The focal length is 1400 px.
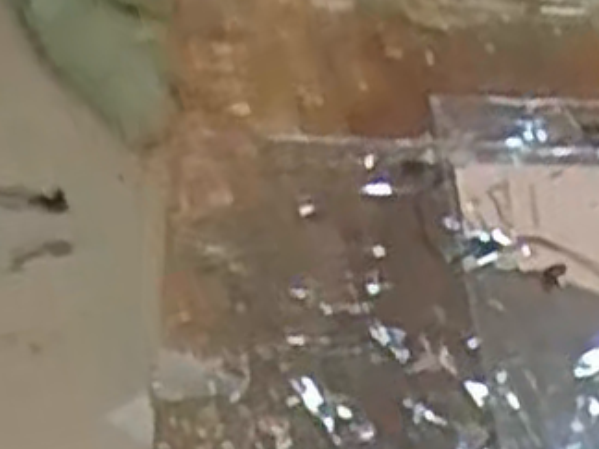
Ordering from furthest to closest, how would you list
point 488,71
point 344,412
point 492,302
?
1. point 488,71
2. point 492,302
3. point 344,412

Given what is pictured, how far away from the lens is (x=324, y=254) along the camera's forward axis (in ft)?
1.904

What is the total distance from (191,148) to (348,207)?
102 millimetres

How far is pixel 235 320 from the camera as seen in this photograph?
56.1 centimetres

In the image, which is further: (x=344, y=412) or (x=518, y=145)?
(x=518, y=145)

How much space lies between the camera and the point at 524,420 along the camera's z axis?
52.2cm

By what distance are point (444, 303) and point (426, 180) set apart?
113mm

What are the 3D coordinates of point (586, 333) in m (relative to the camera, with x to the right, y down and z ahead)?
(0.119, 0.045, 0.574)

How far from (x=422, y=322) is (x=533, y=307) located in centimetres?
5.9

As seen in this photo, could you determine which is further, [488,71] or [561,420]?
[488,71]

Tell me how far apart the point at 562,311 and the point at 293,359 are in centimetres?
12.2

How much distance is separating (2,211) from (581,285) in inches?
48.65

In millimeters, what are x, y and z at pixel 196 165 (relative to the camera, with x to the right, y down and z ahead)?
(-46, -27, 650)

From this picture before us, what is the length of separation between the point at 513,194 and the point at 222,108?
0.484 ft

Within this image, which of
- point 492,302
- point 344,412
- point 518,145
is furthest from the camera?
point 518,145

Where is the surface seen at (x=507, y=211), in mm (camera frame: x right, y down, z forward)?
(95, -6, 638)

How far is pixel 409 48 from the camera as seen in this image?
2.531 ft

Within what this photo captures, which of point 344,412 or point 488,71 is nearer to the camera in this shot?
point 344,412

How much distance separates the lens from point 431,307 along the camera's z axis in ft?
1.825

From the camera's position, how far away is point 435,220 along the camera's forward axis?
0.628 m

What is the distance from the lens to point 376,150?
669mm

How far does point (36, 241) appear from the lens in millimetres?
1720

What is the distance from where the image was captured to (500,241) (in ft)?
2.031
